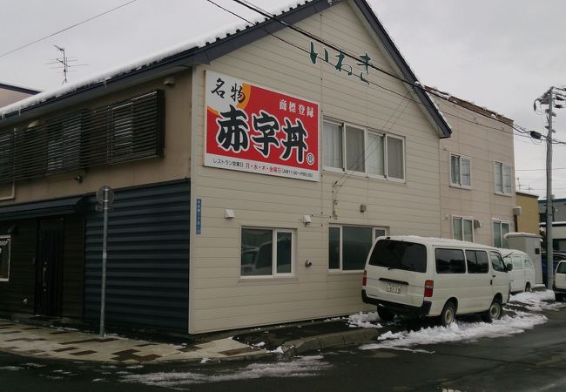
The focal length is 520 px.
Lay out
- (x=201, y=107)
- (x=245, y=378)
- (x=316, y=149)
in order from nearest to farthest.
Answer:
(x=245, y=378), (x=201, y=107), (x=316, y=149)

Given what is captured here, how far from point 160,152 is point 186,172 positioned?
0.84 metres

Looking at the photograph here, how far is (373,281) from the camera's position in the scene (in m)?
12.0

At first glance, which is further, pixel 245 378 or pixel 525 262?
pixel 525 262

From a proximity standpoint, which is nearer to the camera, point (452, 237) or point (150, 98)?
point (150, 98)

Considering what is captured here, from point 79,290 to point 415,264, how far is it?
318 inches

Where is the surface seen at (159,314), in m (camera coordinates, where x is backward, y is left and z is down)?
(-10.77, 2.55, 2.46)

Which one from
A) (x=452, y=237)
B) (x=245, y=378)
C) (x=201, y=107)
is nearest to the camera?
(x=245, y=378)

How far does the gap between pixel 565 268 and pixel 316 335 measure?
13083 millimetres

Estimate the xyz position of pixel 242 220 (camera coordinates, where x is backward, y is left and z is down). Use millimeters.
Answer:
(-11227, 873, 535)

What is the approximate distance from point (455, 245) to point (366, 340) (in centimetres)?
334

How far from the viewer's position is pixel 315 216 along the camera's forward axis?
12930mm

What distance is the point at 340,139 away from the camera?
46.6ft

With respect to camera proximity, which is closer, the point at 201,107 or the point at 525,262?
the point at 201,107

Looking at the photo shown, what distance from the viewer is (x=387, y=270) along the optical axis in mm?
11781

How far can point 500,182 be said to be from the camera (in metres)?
23.0

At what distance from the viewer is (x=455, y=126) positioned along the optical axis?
20.7 m

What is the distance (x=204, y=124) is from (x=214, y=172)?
1001mm

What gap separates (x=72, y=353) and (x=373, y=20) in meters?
11.7

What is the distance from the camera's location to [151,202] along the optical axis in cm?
1123

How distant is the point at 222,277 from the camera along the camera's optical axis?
35.2 ft

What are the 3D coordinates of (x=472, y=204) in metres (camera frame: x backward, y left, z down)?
(-20.80, -7.56, 0.33)

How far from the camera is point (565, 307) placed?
17547mm
